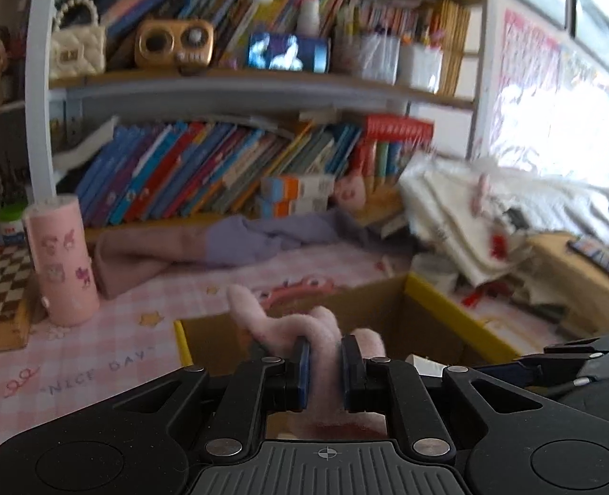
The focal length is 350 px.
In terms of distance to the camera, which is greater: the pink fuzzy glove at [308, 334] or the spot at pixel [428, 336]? The spot at pixel [428, 336].
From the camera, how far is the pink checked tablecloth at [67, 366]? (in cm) Roughly 34.1 centimeters.
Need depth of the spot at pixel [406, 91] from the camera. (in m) Roughly 0.676 meters.
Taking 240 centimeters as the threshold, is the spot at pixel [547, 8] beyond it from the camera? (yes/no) No.
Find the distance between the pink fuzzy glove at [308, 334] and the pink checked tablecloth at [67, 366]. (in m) Roughly 0.377 meters.
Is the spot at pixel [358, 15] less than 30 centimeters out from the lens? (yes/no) No.
